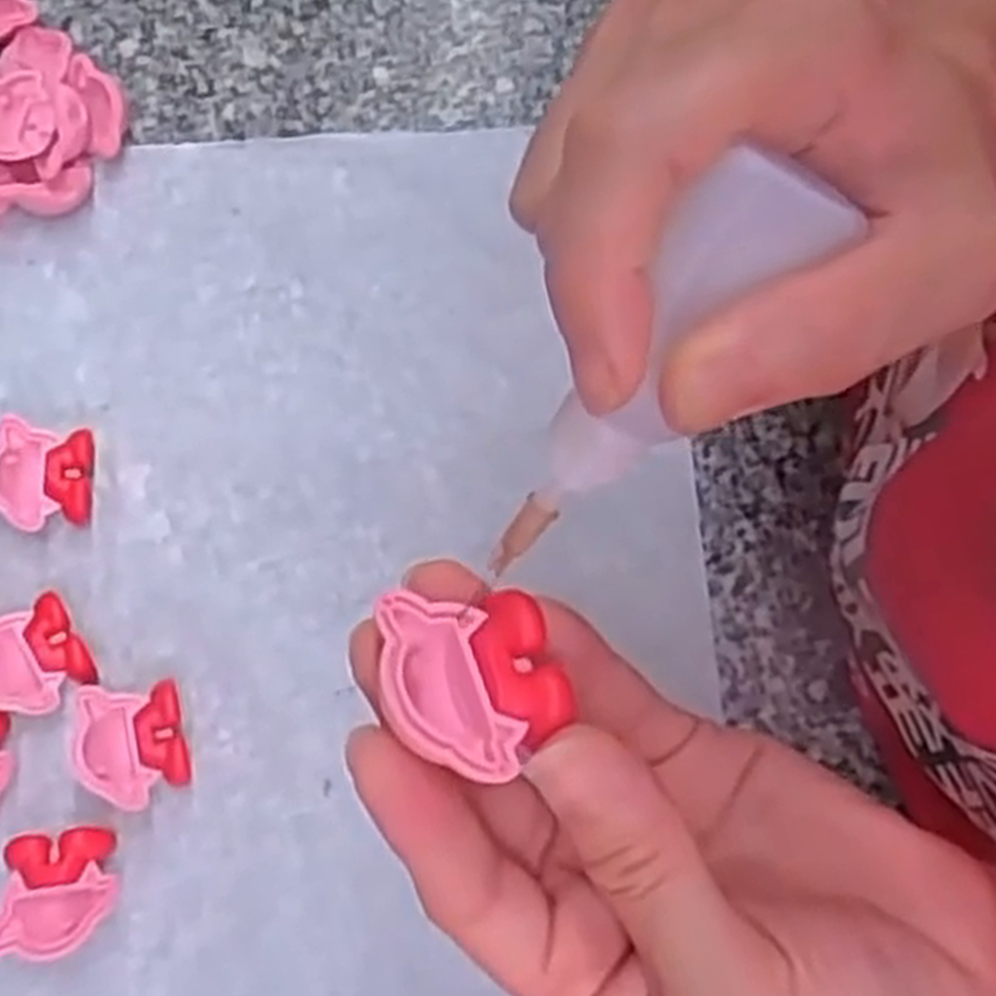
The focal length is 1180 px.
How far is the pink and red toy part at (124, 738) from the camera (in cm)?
36.4
